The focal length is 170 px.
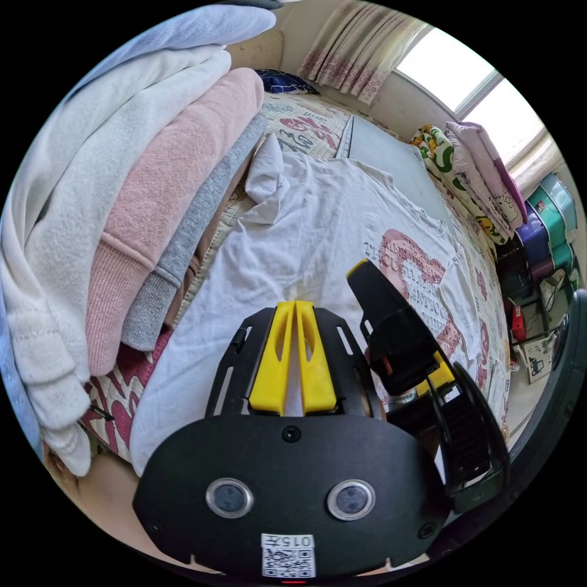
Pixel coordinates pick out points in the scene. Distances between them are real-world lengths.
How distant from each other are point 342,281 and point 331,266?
0.025 meters

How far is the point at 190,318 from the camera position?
178 mm

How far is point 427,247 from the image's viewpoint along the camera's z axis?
348 mm

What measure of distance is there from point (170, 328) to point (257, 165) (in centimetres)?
31.0

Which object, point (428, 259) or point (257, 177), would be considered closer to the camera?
point (257, 177)

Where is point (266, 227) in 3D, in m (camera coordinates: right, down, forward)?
(-0.043, -0.108, 0.243)

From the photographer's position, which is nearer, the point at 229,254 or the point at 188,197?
the point at 188,197

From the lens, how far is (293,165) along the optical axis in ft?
1.037

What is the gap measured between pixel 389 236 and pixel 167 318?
389mm

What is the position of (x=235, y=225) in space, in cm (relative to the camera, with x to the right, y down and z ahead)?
(-8.4, -10.4, 22.2)

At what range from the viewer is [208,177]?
0.520 ft

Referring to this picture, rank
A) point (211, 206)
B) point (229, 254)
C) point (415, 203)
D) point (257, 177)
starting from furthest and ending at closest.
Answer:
point (415, 203) > point (257, 177) > point (229, 254) > point (211, 206)

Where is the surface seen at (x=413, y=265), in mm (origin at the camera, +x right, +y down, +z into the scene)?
(244, -69, 301)

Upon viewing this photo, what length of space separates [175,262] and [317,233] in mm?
206

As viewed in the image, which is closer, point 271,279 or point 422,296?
point 271,279

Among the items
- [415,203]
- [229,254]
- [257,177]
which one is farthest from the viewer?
[415,203]

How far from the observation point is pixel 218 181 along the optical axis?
0.560 ft

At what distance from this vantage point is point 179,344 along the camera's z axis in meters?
0.165

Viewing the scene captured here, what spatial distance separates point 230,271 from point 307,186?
24.0 centimetres

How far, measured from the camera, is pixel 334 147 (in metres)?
0.422

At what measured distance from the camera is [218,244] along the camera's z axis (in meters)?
0.226

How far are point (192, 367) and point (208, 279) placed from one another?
107 mm

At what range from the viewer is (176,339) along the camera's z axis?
0.540 ft
